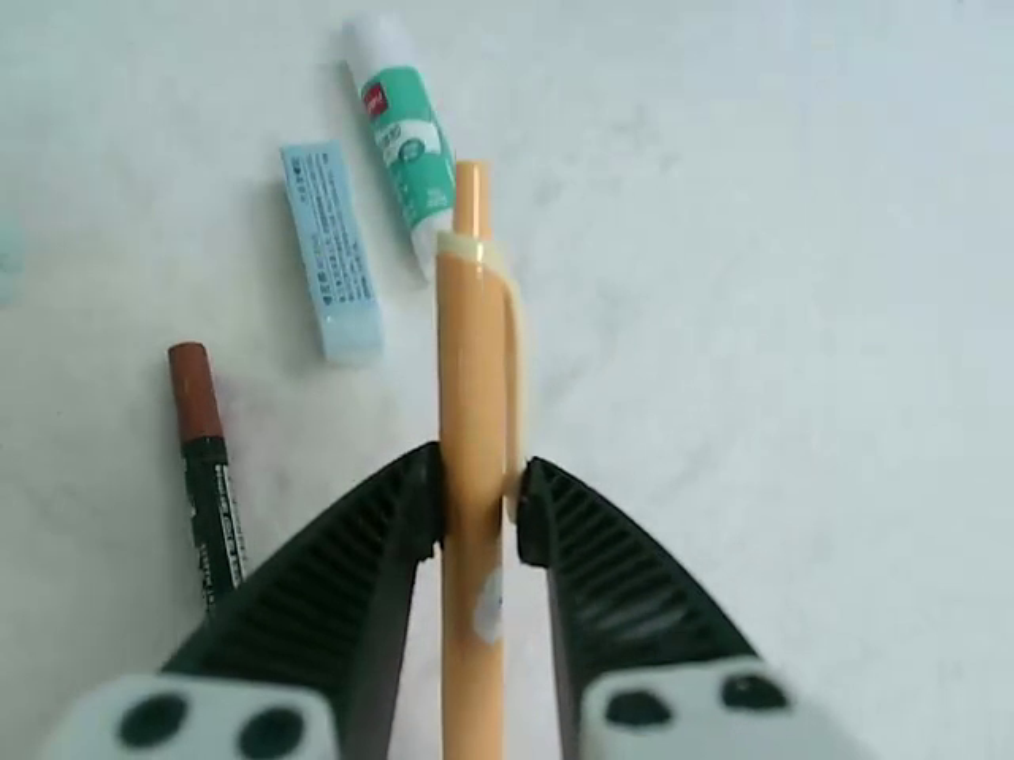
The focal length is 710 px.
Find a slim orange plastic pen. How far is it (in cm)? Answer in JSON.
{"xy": [472, 364], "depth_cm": 13.4}
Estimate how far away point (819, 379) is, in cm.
25.9
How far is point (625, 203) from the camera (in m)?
0.262
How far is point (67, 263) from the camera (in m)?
0.206
